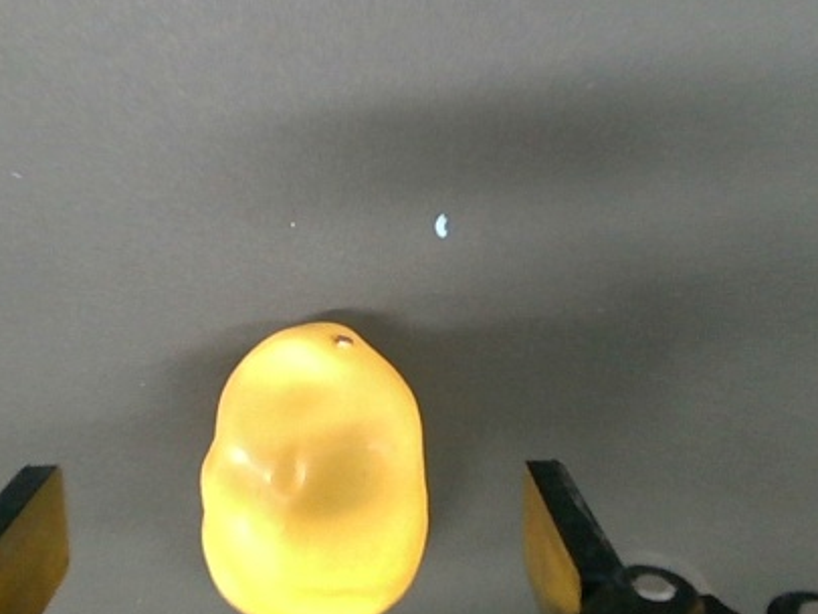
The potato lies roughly 2.8 cm from the fingertips.
